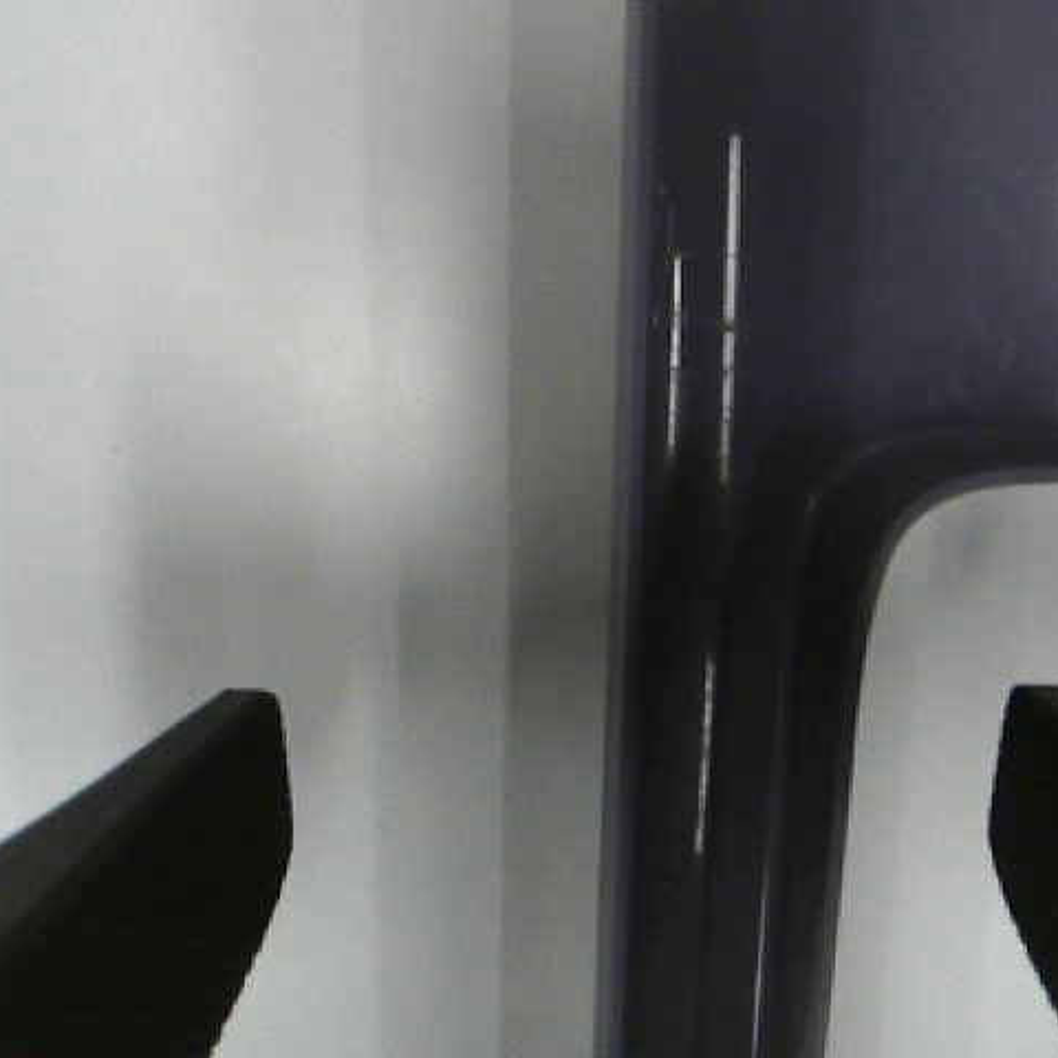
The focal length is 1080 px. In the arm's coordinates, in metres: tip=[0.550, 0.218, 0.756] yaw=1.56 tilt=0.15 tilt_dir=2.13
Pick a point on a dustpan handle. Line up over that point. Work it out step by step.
Dustpan handle: at (713, 730)
Going straight down, the gripper lands at: (605, 629)
Error right in the picture ≈ 0.016 m
Error up in the picture ≈ -0.016 m
Picture right, in the arm's axes = (cos(yaw), sin(yaw)) = (cos(1.56), sin(1.56)) = (0.011, 1.000)
Picture up, in the arm's axes = (-sin(yaw), cos(yaw)) = (-1.000, 0.011)
Move = error right * picture right + error up * picture up = 0.016 * (0.011, 1.000) + (-0.016) * (-1.000, 0.011) = (0.016, 0.016) m
New position = tip + move = (0.550, 0.218) + (0.016, 0.016) = (0.566, 0.234) m
Length of the move = sqrt(0.016^2 + 0.016^2) = 0.023 m
Lined up before moving (within 0.02 m)? 0.023 >= 0.02, so no
